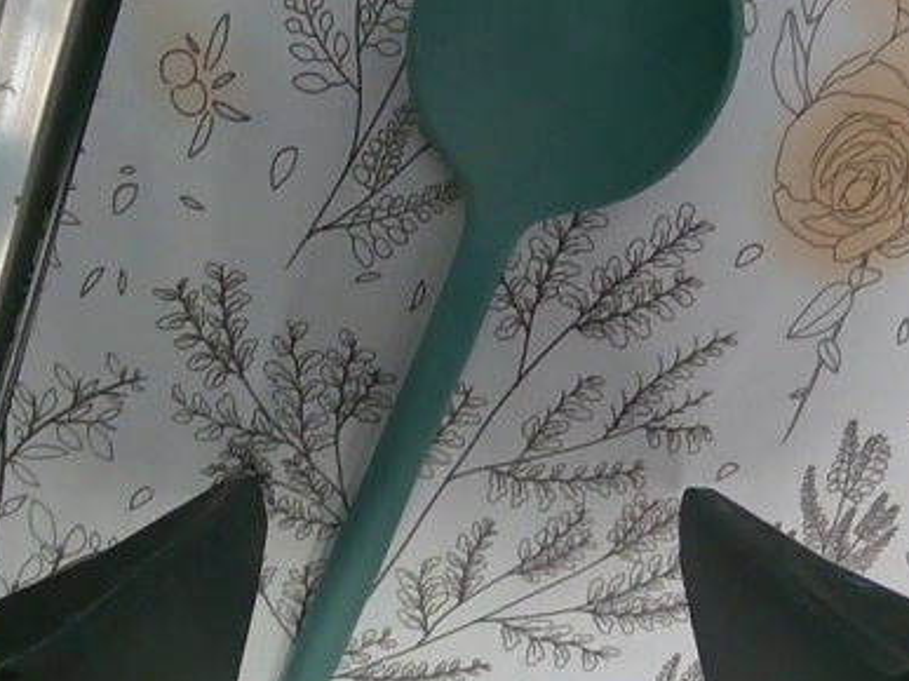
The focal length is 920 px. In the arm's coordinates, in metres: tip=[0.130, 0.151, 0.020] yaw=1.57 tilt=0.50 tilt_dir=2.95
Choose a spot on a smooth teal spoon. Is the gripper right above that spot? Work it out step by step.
Smooth teal spoon: at (574, 19)
Spot straight below the gripper: (463, 491)
Offset right in the image ≈ 0.014 m
Offset up in the image ≈ 0.073 m
Image right, in the arm's axes = (cos(yaw), sin(yaw)) = (cos(1.57), sin(1.57)) = (0.001, 1.000)
Image up, in the arm's axes = (-sin(yaw), cos(yaw)) = (-1.000, 0.001)
Move = offset right * image right + offset up * image up = 0.014 * (0.001, 1.000) + 0.073 * (-1.000, 0.001) = (-0.073, 0.014) m
New position = tip + move = (0.130, 0.151) + (-0.073, 0.014) = (0.057, 0.165) m
Distance to move = sqrt((-0.073)^2 + 0.014^2) = 0.074 m
Lined up (within 0.02 m)? 0.074 >= 0.02, so no
